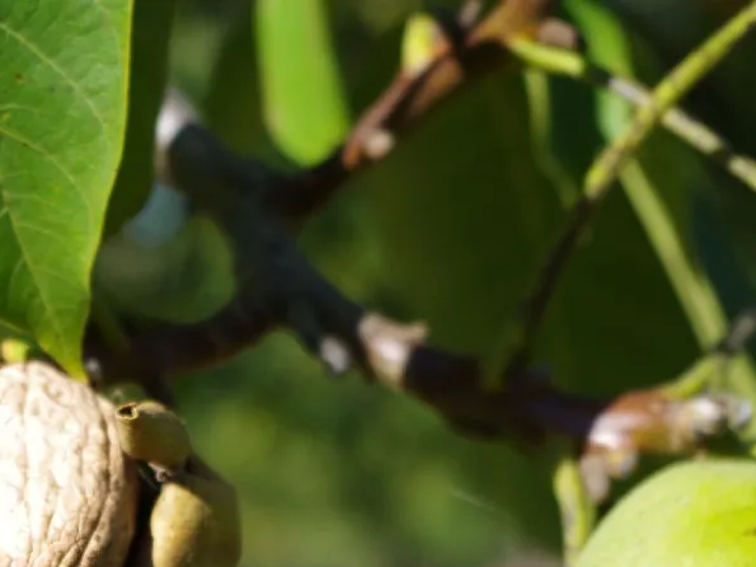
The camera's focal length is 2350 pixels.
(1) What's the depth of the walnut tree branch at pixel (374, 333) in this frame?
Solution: 36.1cm
